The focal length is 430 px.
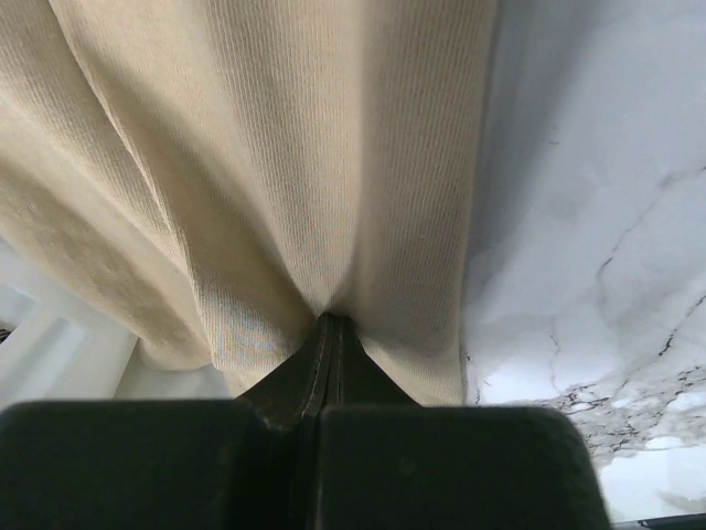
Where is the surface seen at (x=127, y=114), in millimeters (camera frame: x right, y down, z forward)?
(-50, -34, 94)

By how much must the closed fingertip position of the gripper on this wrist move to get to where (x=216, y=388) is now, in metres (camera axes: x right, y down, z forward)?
(-0.058, 0.035, 0.049)

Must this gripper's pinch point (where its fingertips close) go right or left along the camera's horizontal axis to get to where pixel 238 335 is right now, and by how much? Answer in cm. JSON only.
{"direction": "left", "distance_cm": 3.3}

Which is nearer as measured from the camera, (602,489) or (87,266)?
(87,266)

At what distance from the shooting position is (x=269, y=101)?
0.278 ft

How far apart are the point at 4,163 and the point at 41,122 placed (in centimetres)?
2.7

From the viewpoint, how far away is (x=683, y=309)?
9.1cm

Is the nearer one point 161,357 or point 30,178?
point 30,178

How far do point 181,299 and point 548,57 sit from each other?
0.127 metres

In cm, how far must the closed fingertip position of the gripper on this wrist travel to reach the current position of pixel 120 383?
10.0

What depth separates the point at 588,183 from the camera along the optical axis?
0.076 meters

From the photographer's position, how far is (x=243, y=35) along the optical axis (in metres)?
0.075

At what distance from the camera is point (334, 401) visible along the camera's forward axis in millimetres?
77

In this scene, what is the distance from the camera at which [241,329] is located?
14.3 cm

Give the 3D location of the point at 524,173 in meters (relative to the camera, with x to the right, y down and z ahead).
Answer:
(0.031, -0.018, 0.079)

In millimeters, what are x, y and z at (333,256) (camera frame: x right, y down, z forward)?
(-6, -4, 115)

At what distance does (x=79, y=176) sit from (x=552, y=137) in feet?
0.363

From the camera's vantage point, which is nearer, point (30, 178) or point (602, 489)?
point (30, 178)

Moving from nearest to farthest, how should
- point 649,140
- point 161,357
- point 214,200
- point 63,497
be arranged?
1. point 63,497
2. point 649,140
3. point 214,200
4. point 161,357

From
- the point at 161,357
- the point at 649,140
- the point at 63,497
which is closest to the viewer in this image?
the point at 63,497

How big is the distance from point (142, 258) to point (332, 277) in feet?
0.202

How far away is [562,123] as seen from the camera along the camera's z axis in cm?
7.0

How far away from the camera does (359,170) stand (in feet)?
0.310

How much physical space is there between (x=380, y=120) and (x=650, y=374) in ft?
0.315

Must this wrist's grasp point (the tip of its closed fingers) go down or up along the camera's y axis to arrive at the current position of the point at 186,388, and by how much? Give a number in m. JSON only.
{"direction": "down", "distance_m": 0.035}

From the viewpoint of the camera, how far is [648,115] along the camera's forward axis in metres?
0.064

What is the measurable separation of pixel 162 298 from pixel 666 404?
158 millimetres
